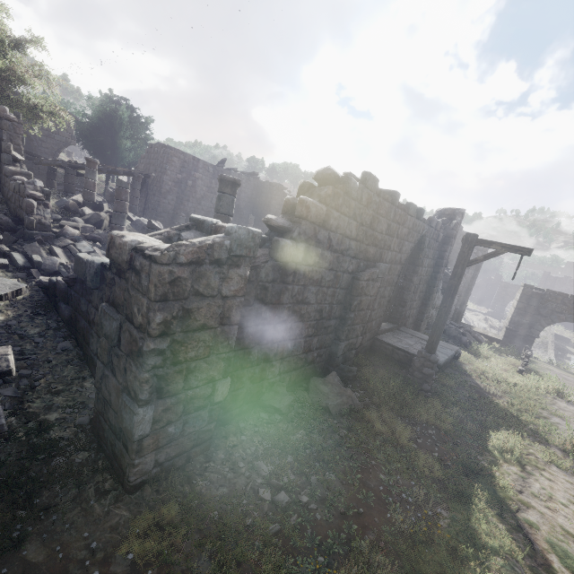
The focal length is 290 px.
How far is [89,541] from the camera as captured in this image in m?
3.14

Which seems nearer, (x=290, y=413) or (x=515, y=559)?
(x=515, y=559)

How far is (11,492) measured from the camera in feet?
10.9

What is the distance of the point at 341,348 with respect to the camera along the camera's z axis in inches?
308

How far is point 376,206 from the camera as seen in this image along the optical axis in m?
7.38

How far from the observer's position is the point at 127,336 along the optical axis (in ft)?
11.9

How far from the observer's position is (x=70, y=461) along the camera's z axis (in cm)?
392

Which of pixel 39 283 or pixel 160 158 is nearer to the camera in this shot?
pixel 39 283

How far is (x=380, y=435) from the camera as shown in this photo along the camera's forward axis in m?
5.94

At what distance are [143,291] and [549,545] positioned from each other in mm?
6795

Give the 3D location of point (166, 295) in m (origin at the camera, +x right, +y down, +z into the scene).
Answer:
(-1.39, 0.10, 3.30)

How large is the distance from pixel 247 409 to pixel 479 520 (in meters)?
4.08

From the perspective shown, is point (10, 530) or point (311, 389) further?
point (311, 389)

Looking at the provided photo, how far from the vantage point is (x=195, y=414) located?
419 centimetres

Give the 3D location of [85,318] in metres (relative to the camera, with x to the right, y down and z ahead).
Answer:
(-4.00, 0.63, 5.70)

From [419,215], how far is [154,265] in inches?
357

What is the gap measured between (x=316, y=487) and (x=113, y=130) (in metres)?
38.9

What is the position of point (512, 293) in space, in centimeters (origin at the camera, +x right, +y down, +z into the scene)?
(3787, 113, 4819)

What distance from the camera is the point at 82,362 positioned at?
5.65m

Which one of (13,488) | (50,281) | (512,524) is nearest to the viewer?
(13,488)

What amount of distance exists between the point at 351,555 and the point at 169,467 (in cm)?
263

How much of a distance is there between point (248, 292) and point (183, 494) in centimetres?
295

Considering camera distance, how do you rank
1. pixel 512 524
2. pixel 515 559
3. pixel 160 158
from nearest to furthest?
1. pixel 515 559
2. pixel 512 524
3. pixel 160 158
